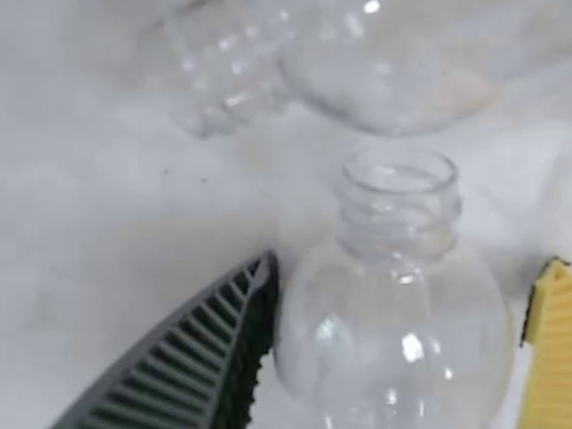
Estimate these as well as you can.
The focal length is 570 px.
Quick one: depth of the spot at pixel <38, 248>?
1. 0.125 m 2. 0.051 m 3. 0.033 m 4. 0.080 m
1.
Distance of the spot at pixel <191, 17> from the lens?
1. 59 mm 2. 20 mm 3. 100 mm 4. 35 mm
3.
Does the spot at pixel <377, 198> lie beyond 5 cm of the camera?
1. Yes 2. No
1.
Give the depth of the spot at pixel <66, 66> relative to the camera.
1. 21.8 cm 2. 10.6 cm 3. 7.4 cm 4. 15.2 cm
2.
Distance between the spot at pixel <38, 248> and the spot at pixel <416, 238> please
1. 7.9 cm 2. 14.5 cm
1.
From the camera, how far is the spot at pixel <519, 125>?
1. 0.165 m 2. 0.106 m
2.
